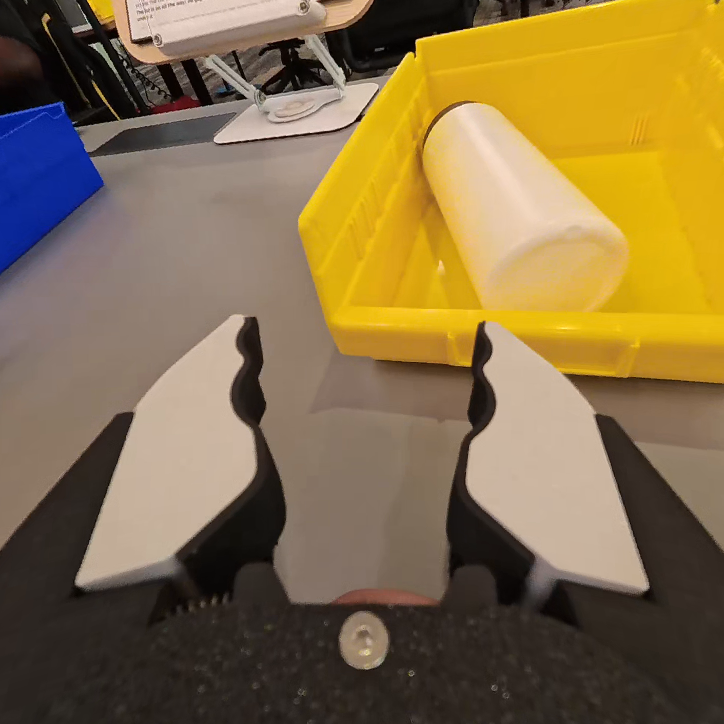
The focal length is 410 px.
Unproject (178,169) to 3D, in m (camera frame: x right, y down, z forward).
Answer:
(-0.252, -0.268, 0.569)

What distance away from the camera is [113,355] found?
1.067 feet

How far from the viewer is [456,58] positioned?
1.127 feet

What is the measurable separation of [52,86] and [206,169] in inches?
48.79

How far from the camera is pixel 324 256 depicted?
20.2cm

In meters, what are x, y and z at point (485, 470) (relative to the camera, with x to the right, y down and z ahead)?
(0.023, 0.019, 0.076)

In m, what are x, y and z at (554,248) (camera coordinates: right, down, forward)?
(0.092, -0.054, 0.192)

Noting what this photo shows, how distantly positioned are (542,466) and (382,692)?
47 mm

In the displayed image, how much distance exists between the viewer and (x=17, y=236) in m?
0.485

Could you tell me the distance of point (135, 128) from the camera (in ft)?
2.524

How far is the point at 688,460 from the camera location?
18.0cm

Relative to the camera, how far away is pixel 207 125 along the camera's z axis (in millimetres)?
676

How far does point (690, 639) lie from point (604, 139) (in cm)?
40.6

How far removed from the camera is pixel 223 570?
0.222 feet

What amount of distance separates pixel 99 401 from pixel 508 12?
4.264 metres

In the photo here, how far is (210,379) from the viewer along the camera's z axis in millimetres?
97

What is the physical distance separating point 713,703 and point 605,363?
0.507ft

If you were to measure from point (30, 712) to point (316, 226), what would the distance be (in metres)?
0.181
